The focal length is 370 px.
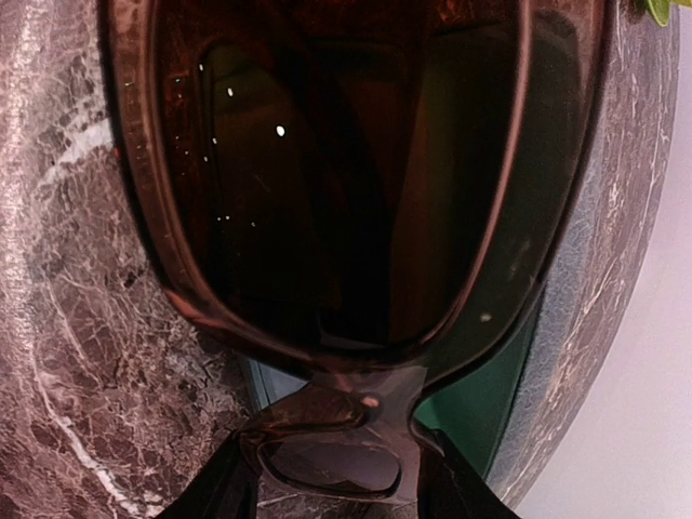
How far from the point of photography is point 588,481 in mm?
471

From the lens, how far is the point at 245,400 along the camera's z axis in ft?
0.474

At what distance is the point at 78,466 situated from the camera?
0.371ft

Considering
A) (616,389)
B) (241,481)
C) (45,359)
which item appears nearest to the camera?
(241,481)

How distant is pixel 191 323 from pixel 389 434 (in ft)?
0.251

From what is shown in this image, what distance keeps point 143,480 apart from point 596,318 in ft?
1.460

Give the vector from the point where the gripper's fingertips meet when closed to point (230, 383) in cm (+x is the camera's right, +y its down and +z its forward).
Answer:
(-4.2, -0.3, 4.5)

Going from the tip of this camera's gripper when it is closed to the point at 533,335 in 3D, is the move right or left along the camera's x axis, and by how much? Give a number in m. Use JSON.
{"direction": "right", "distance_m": 0.046}

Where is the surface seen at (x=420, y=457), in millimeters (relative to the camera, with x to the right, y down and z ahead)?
(20, 46, 77)

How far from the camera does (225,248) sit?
11.2 cm

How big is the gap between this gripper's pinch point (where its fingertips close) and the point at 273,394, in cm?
5.7

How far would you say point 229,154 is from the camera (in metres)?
0.104

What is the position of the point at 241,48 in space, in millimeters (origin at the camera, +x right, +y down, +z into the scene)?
(-27, -62, 93)

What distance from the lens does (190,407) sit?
0.132 meters

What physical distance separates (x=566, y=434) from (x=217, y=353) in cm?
66.1

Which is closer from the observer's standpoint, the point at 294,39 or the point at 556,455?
the point at 294,39

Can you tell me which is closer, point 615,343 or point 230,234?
point 230,234

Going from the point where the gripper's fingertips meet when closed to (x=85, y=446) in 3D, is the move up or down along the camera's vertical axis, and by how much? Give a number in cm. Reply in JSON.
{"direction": "down", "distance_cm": 2.3}

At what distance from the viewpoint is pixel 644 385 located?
1.372 ft

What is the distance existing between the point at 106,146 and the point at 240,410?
11.4 cm

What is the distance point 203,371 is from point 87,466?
2.86 inches

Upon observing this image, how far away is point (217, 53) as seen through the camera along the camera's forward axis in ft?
0.300

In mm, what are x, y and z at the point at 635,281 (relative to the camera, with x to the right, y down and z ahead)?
(438, 31, 420)

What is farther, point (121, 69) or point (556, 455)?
point (556, 455)

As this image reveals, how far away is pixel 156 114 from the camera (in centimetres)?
9.0

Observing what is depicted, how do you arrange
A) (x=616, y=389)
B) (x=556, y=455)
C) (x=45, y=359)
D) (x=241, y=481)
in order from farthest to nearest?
(x=556, y=455) > (x=616, y=389) > (x=45, y=359) > (x=241, y=481)

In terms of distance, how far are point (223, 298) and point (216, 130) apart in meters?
0.053
